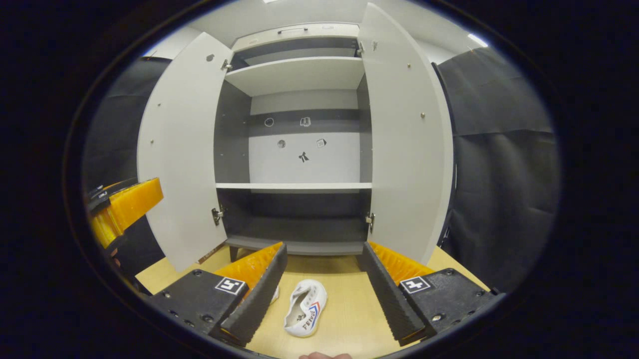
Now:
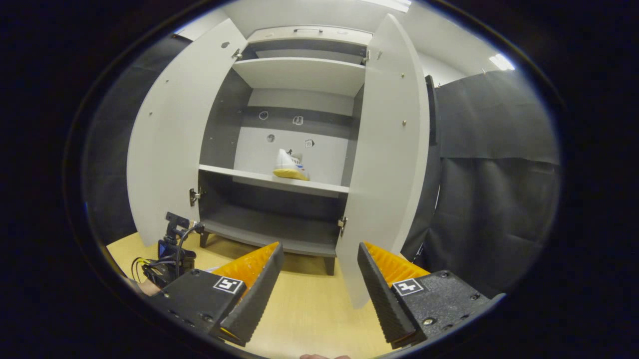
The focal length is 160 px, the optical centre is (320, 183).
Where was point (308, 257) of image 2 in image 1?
[340, 257]
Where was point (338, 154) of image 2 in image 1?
[352, 150]
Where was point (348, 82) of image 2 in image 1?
[347, 75]
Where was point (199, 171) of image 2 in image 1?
[217, 190]
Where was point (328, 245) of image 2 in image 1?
[358, 242]
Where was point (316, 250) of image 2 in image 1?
[346, 249]
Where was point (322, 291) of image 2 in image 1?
[360, 289]
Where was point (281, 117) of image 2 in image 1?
[287, 121]
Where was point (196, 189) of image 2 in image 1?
[218, 208]
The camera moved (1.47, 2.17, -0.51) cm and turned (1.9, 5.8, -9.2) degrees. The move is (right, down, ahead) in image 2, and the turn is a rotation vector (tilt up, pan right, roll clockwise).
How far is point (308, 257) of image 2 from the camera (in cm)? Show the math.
In image 1: (340, 257)
Lens distortion: too large to triangulate
Depth ~ 51.2 cm
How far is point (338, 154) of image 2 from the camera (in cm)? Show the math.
In image 1: (352, 150)
Lens distortion: small
Without the rotation = (352, 150) rotated by (-1.9, -5.8, 9.2) degrees = (340, 160)
Disparity in y = 160 - 154 = 6 px, too small to triangulate
Depth ~ 65.7 cm
